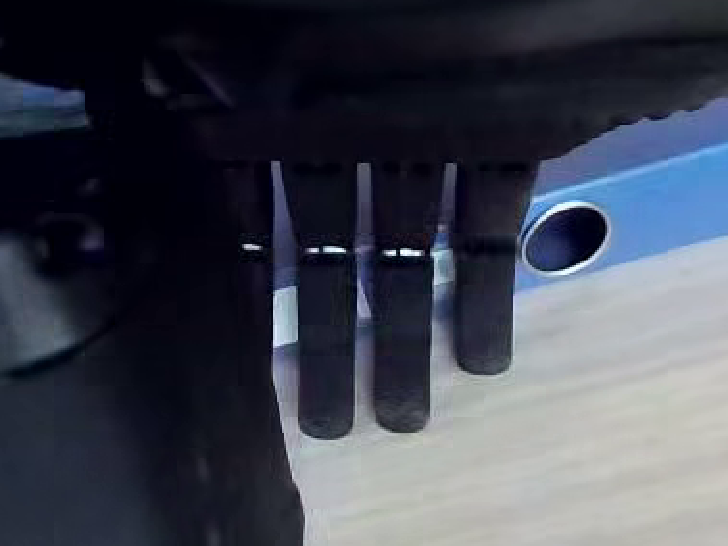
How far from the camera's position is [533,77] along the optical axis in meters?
0.058

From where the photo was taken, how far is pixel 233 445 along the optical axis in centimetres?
6.5

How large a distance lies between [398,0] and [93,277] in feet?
0.109

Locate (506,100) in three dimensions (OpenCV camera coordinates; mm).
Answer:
(14, -17, 61)

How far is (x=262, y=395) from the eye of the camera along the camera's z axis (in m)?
0.074

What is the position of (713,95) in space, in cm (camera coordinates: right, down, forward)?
(3.7, -1.9, 6.7)

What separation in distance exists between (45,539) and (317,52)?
2.04 inches

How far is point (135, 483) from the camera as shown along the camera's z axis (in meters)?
0.052

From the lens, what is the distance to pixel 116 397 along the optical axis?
0.051 meters

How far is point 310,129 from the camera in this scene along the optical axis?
0.216 ft

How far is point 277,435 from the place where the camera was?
78mm

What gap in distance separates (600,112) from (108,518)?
0.212ft

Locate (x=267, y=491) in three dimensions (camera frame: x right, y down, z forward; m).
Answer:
(-0.012, 0.028, 0.073)

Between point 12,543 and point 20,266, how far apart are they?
0.029 meters

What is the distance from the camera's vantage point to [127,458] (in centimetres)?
5.2

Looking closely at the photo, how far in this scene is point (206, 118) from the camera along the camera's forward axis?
0.203 ft

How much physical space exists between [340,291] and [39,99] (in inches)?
3.48
